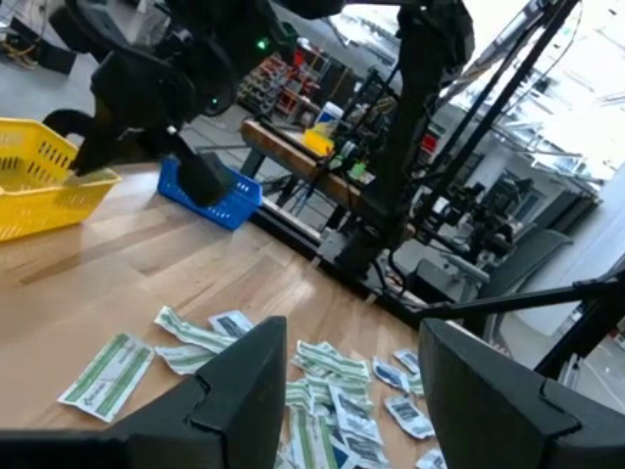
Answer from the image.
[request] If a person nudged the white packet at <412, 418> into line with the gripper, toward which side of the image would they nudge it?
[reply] left
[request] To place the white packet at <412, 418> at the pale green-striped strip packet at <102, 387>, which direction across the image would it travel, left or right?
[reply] left
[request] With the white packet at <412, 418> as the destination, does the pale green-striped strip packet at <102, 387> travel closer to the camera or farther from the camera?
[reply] farther
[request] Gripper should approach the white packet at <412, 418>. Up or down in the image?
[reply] down
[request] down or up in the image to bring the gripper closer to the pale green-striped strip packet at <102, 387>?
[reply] down
